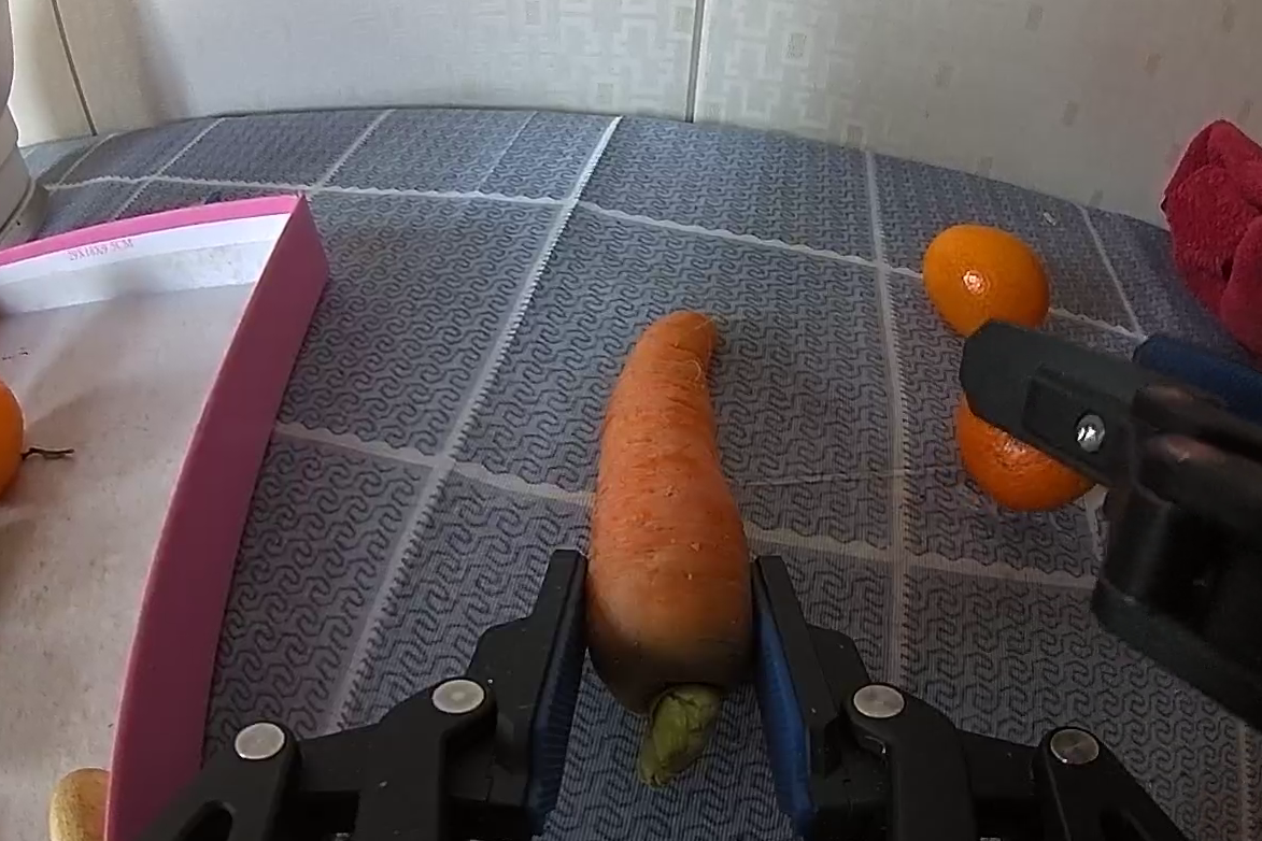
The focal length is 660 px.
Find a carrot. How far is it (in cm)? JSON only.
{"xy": [670, 564], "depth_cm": 10.4}
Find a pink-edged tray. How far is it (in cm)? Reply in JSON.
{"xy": [144, 341], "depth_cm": 16.3}
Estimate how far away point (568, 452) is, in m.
0.151
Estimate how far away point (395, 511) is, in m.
0.136
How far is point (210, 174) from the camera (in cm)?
22.9
